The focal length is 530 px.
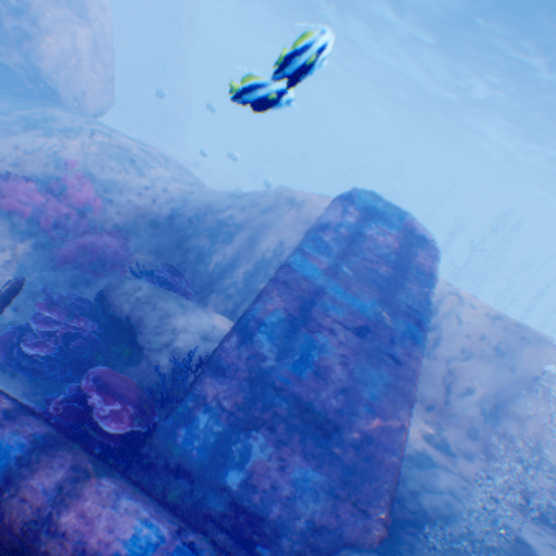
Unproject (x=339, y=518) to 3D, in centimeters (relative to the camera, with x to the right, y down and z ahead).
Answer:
(62, 252, 543)

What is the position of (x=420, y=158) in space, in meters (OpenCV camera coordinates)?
(19.64, -16.59, 81.12)

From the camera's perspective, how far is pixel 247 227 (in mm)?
11064

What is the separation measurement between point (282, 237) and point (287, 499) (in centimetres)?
631

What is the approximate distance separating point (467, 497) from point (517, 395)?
287 cm

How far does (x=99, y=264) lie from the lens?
10358 mm

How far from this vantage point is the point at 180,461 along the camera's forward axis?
17.4 ft

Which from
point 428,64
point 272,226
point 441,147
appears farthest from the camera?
point 441,147

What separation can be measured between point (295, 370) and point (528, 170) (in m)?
49.5

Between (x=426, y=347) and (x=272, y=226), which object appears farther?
(x=272, y=226)

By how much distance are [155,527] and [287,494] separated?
194cm

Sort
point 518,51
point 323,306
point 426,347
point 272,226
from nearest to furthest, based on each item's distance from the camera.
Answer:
point 323,306 < point 426,347 < point 272,226 < point 518,51

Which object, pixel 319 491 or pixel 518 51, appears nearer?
pixel 319 491

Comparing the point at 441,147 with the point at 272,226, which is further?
the point at 441,147

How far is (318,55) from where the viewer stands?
381 cm

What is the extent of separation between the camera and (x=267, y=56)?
66.4 meters

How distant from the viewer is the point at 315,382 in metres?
6.35

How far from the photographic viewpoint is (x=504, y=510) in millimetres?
6461

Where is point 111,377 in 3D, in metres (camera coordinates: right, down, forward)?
(-1.96, 1.17, 5.84)

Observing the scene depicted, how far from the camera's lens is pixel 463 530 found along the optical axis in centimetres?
573

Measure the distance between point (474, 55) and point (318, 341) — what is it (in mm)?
28006

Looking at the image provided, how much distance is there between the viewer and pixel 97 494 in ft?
12.5

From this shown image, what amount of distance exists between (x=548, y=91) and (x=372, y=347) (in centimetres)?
2773
